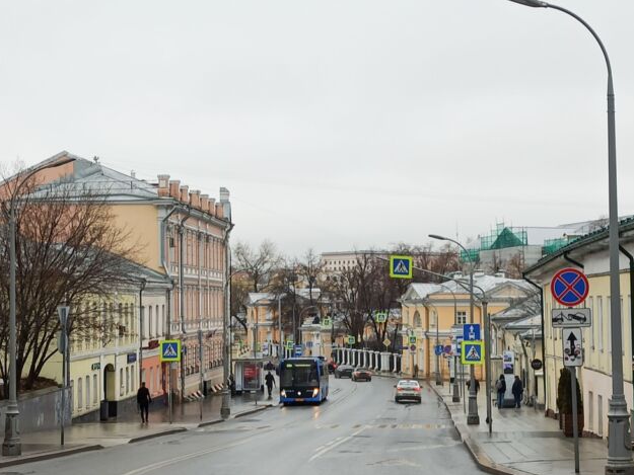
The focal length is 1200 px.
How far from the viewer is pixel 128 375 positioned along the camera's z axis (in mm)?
60664

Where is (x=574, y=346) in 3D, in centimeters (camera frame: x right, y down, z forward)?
(429, 182, 1989)

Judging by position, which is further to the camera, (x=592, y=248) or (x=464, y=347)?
(x=464, y=347)

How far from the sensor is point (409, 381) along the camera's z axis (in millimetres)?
76765

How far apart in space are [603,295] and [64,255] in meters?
19.1

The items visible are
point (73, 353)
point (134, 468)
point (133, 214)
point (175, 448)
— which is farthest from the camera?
point (133, 214)

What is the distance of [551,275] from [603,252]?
13514mm

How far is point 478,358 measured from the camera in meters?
40.3

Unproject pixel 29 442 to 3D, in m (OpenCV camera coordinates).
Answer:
(-8.78, 6.27, 36.75)

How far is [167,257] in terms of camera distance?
2834 inches

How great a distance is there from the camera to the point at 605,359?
35.0 metres

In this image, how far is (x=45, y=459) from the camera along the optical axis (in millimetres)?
31431

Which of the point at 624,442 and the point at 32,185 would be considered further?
the point at 32,185

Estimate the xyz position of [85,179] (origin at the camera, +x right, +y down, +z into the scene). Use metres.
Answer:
(-14.06, -3.52, 73.08)

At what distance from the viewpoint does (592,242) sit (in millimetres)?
33277

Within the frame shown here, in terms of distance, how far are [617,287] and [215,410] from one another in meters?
45.7

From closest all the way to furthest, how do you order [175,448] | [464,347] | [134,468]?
[134,468] → [175,448] → [464,347]

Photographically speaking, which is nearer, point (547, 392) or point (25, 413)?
point (25, 413)

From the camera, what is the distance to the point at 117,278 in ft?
164

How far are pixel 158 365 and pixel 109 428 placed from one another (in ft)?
71.9

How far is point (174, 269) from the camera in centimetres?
7330

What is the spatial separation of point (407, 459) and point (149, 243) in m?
44.7

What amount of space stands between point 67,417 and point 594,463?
2930cm
